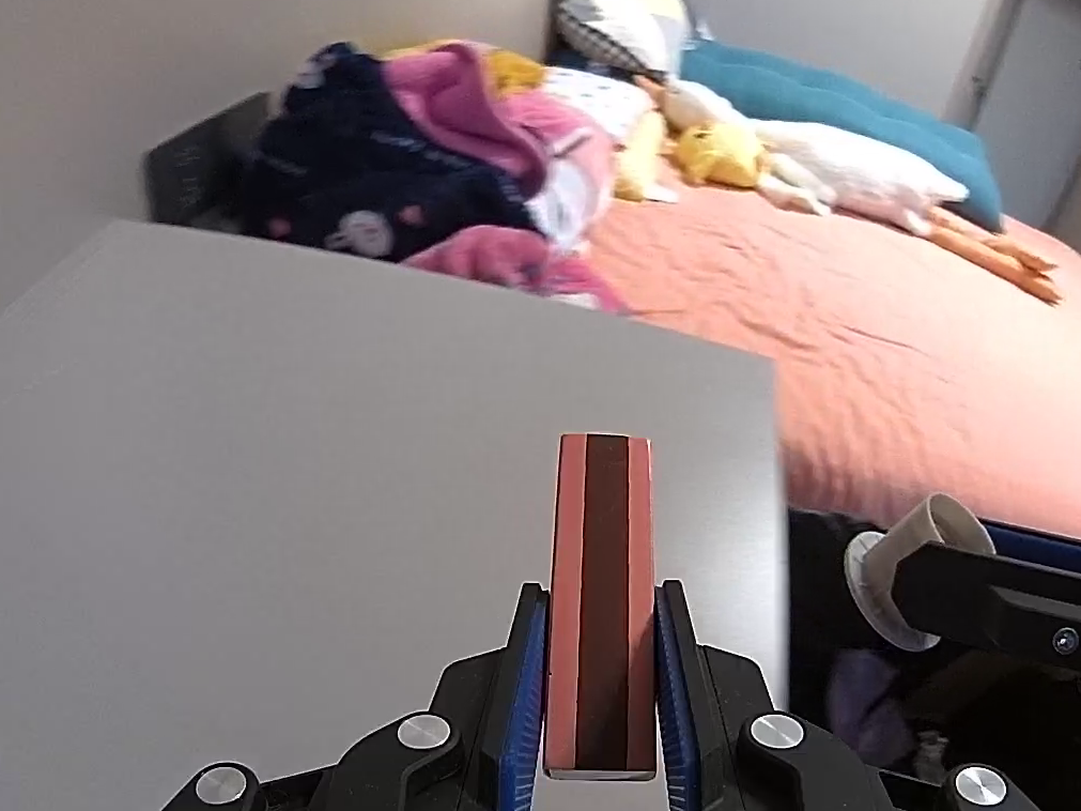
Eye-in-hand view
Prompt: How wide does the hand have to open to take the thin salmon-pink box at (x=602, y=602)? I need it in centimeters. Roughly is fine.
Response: I'd estimate 2 centimeters.

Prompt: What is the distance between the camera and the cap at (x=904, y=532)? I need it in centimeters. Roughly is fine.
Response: I'd say 13 centimeters.

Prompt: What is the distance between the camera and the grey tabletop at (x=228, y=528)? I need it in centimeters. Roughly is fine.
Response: I'd estimate 24 centimeters.

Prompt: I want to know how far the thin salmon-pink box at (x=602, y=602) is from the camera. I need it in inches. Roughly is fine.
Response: 4 inches, roughly.

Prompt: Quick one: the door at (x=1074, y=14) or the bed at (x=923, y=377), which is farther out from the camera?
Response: The door is the more distant one.

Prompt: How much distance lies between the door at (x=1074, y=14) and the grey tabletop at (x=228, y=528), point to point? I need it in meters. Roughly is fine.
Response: Best guess: 4.63 meters.

